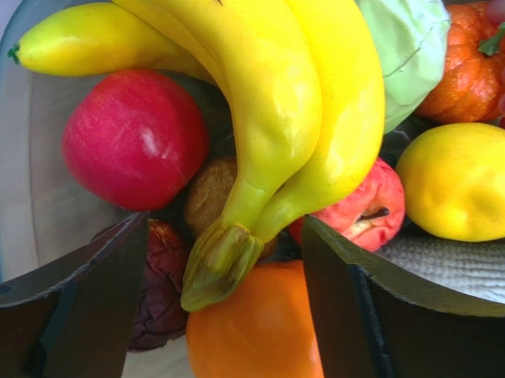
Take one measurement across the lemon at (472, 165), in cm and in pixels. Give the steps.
Real size ≈ 6.9 cm
Opposite edges: (462, 123), (491, 239)
Apparent size = √((491 − 462)² + (239 − 123)²) = 120 px
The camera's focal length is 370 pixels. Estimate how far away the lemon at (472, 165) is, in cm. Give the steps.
Depth = focal length × real size ÷ apparent size = 370 × 6.9 ÷ 120 = 21.3 cm
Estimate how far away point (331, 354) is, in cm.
10.7
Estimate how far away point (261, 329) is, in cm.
15.4
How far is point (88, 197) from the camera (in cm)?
24.6
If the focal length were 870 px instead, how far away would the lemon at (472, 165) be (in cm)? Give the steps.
Depth = focal length × real size ÷ apparent size = 870 × 6.9 ÷ 120 = 50.0 cm
